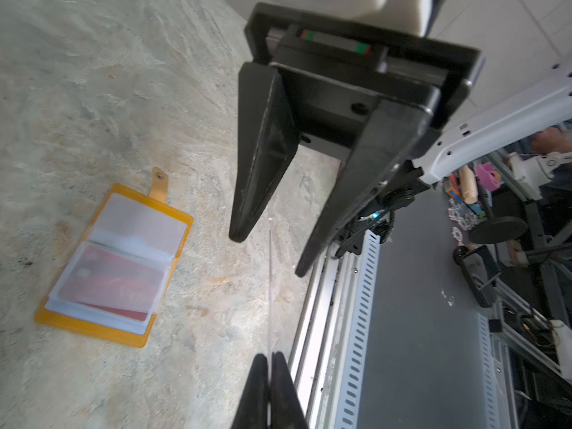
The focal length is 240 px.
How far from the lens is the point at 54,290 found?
0.721 ft

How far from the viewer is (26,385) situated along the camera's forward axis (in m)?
0.193

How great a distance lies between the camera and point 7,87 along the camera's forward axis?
0.884ft

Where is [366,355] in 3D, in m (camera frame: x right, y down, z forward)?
(0.133, 0.221, 0.401)

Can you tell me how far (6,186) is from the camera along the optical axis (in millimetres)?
236

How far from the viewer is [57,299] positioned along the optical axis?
219 mm

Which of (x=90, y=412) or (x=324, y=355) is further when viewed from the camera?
(x=324, y=355)

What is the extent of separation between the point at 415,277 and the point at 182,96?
0.573 metres

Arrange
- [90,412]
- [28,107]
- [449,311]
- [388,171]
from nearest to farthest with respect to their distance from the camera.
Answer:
[388,171] → [90,412] → [28,107] → [449,311]

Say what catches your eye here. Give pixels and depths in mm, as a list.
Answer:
- table (48, 93): 291 mm
- red card (111, 286): 245 mm
- card holder (100, 326): 233 mm

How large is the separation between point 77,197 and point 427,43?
34.7 cm

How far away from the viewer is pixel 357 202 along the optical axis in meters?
0.105

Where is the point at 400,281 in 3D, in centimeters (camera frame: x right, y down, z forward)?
(23.6, 13.2, 51.1)

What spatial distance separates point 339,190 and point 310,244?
0.087 ft

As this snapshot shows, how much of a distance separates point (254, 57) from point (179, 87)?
0.342 m

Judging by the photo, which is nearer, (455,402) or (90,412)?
(90,412)

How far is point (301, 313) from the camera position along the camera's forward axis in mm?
371

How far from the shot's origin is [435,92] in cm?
9.8
